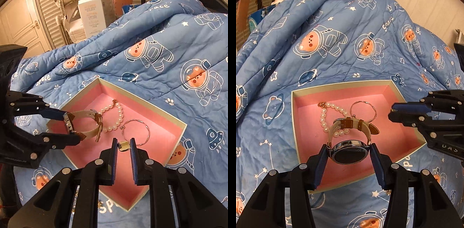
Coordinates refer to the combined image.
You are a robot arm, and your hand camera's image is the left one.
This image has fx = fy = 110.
**Can you tell if the small gold earring located at (124, 146) is closer to the camera than the point at (148, 118)?**
Yes.

**Is it more than 90 mm from the camera to the point at (193, 139)?**
Yes.

**Please determine how far apart the small gold earring located at (124, 146) and the point at (179, 109) are.**
159 mm.

**What is the distance between the camera and the point at (186, 120)?**
186 mm.

